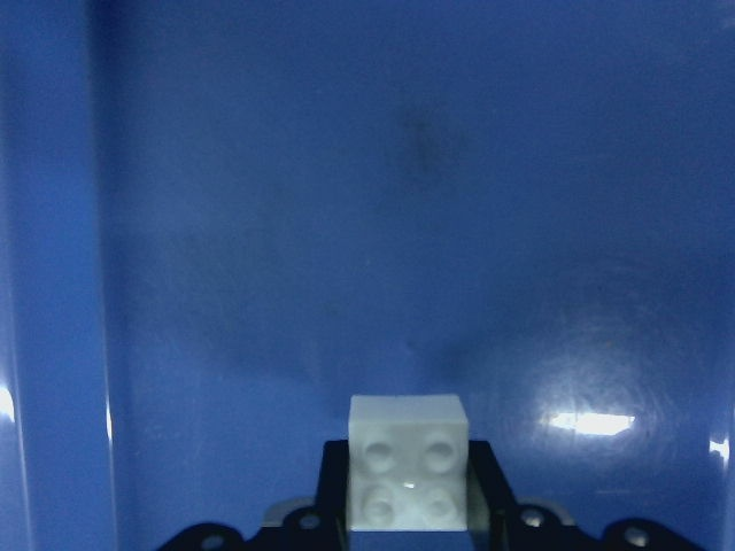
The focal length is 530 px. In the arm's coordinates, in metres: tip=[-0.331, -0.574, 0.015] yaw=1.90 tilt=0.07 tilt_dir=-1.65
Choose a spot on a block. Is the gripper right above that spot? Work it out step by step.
Block: at (409, 441)
Where the gripper would land: (411, 468)
Error right in the image ≈ -0.001 m
Error up in the image ≈ 0.015 m
Image right, in the arm's axes = (cos(yaw), sin(yaw)) = (cos(1.90), sin(1.90)) = (-0.323, 0.946)
Image up, in the arm's axes = (-sin(yaw), cos(yaw)) = (-0.946, -0.323)
Move = error right × image right + error up × image up = -0.001 × (-0.323, 0.946) + 0.015 × (-0.946, -0.323) = (-0.014, -0.006) m
Goal = tip + move = (-0.331, -0.574) + (-0.014, -0.006) = (-0.345, -0.580) m
Distance to move = √((-0.014)² + (-0.006)²) = 0.015 m
Lined up (within 0.02 m)? 0.015 < 0.02, so yes
